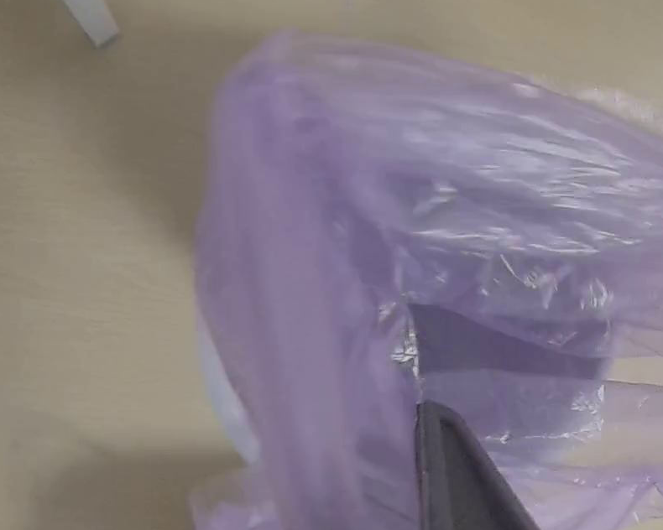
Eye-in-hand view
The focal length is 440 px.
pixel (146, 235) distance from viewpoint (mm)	386
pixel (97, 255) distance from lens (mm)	379
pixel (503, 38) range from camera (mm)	439
